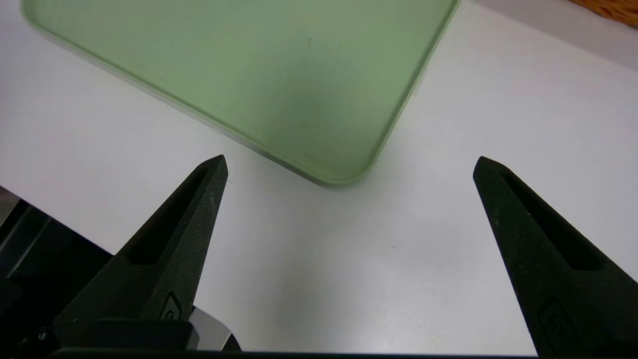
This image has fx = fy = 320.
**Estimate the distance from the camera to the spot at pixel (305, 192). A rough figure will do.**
28 centimetres

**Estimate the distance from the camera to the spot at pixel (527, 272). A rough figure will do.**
9 centimetres

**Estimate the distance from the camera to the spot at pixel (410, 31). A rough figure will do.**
30 centimetres

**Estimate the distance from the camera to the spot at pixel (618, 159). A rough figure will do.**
28 centimetres

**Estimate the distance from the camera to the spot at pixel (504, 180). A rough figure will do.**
10 centimetres

